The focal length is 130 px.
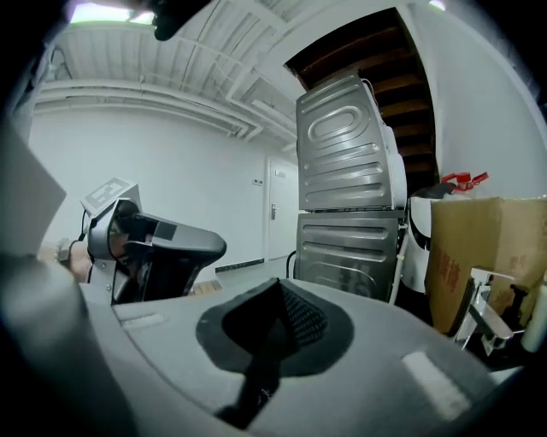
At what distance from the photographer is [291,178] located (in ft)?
10.088

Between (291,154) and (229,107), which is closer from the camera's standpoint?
(229,107)

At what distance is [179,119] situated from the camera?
1415 mm

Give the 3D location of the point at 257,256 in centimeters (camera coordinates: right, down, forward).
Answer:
(-36.2, 80.2, 244.7)

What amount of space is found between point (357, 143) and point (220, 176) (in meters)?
1.952

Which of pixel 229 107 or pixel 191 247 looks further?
pixel 229 107

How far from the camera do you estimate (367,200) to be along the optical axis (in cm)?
50.0

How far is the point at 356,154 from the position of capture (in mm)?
526

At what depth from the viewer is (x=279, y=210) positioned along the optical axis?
2.807m

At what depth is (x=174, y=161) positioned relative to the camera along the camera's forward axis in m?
1.467

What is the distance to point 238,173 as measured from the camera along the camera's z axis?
2.163 m

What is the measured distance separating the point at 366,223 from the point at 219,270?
2.116 m

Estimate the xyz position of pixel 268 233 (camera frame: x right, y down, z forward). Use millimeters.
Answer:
(-151, 366, 2617)

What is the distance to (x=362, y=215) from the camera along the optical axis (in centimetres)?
51.3

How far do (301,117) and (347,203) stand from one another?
0.676 meters

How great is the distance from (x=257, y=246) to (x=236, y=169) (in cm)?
147.6

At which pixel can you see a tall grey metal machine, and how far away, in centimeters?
(350,197), 55.6 centimeters

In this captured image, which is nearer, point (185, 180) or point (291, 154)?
point (185, 180)
